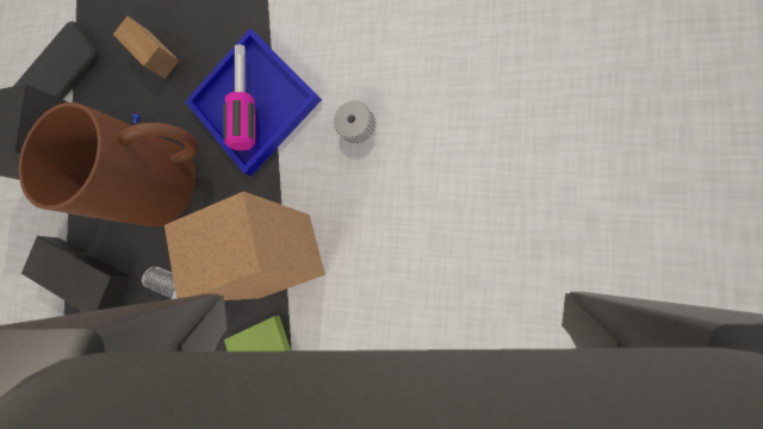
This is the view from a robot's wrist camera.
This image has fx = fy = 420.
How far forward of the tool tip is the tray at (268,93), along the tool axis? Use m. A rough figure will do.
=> Around 0.30 m.
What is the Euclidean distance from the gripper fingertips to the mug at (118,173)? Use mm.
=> Around 297 mm.
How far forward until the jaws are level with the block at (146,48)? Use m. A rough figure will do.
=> Around 0.33 m.
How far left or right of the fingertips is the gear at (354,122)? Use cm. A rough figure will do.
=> Left by 2 cm.
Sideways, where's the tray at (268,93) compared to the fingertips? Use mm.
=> Left by 102 mm.
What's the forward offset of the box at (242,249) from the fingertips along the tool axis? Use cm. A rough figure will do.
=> Around 15 cm.
